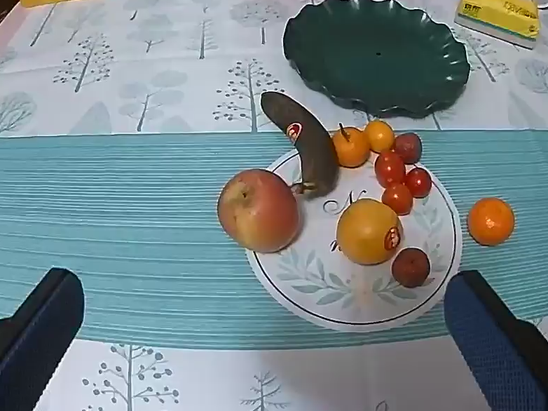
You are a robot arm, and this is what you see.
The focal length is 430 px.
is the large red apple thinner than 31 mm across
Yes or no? no
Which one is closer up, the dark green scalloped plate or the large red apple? the large red apple
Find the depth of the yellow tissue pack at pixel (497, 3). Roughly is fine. 559 mm
